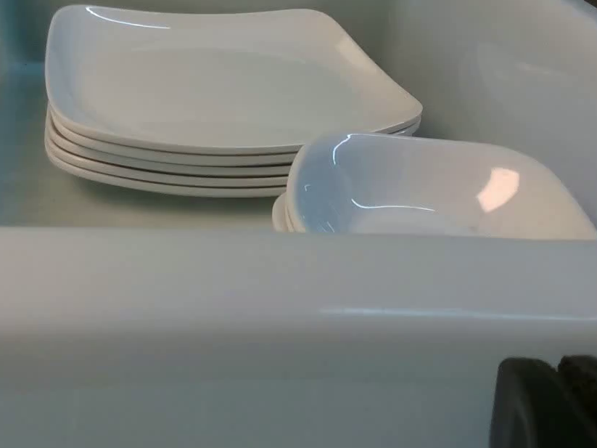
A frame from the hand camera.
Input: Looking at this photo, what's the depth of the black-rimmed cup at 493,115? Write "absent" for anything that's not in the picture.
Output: absent
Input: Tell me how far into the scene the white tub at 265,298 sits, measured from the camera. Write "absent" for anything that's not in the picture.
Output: 5.1 in
